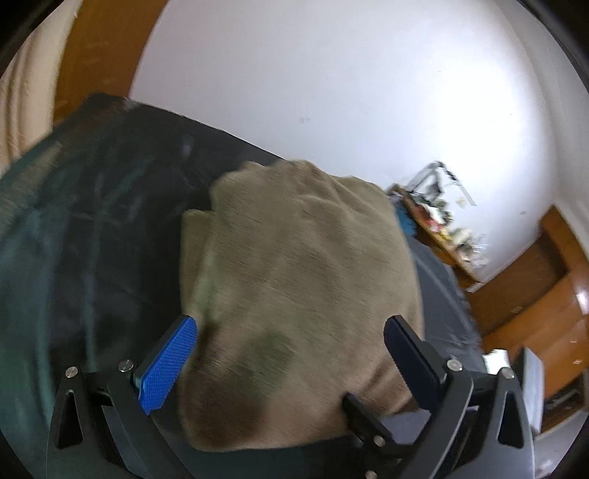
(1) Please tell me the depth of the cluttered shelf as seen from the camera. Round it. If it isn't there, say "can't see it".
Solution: 5 feet.
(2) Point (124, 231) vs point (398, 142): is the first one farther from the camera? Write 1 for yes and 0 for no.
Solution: 0
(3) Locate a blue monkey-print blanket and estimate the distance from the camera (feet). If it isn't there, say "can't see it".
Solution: can't see it
